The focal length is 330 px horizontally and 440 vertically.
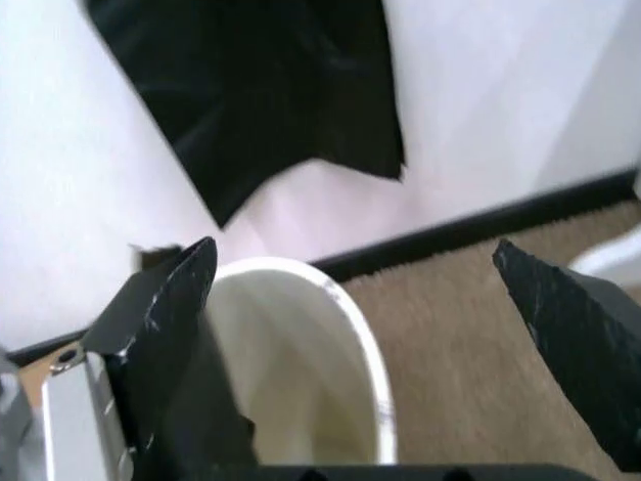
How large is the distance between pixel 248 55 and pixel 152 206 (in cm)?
27.9

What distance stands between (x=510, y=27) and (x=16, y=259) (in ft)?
2.70

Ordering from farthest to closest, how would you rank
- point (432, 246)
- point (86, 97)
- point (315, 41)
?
point (432, 246) > point (86, 97) > point (315, 41)

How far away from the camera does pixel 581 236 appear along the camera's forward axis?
52.3 cm

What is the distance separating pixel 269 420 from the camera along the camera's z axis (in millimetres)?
409

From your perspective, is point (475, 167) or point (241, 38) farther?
point (475, 167)

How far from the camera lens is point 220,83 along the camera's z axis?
365 mm

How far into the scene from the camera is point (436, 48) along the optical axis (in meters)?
0.41

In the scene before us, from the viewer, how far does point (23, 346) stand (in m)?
0.73

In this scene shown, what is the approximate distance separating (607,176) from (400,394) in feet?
1.35

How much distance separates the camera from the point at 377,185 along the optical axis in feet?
1.69

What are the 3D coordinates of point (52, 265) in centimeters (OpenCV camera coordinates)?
(-48.9, 3.4, 59.6)

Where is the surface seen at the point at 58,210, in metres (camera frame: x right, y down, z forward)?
(-0.423, -0.036, 0.528)

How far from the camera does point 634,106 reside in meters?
0.45

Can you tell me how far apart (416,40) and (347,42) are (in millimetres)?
121

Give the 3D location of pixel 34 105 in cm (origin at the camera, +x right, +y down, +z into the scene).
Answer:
(-38.0, -13.4, 43.4)

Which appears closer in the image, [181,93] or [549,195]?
[181,93]

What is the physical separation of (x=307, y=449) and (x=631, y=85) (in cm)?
55.4

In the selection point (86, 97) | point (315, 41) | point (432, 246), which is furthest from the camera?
point (432, 246)

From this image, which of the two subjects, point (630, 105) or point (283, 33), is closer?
point (283, 33)

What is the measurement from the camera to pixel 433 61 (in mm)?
415

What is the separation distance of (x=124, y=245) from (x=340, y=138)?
1.351 feet

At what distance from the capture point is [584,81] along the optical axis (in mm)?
432
